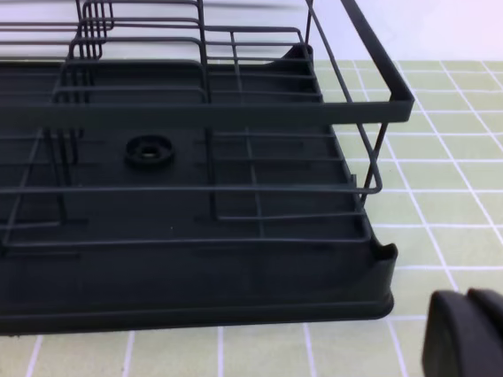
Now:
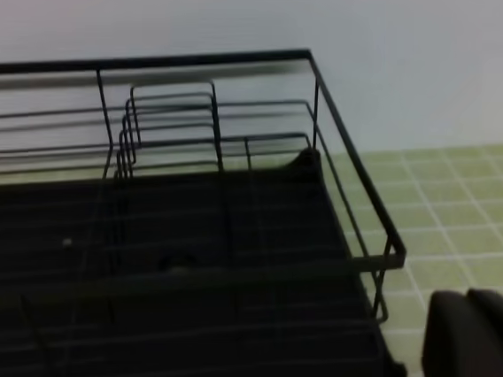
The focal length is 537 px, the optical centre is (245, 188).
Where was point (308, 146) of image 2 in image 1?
[301, 42]
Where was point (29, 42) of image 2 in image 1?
out of view
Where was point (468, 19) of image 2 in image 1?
out of view
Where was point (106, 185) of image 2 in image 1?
[72, 62]
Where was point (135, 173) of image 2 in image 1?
[105, 56]
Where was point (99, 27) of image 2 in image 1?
out of view
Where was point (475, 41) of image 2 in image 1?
out of view
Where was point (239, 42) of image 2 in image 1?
out of view
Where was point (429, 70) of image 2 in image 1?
out of view
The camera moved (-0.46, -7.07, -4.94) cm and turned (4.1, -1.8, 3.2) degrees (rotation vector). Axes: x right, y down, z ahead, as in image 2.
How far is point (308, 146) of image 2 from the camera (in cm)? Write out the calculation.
Match in image 1: (301, 42)
Lens distortion: small
With the camera's turn undone = (301, 42) rotated by (-4.1, 1.8, -3.2) degrees = (310, 79)
Parallax in y = 79 − 146 = -67 px
Pixels from centre = 79 − 188 = -109 px
Depth = (focal length × move down − pixels from centre × move ahead) / parallax = (537 × (-7.07) − (-109) × (-4.94)) / (-67) = (-3796.59 − 538.46) / (-67) = -4335.05 / (-67) = 64.7 cm
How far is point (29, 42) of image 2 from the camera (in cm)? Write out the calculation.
Match in image 1: out of view, so can't triangulate
Depth by eye ≈ 55.4 cm
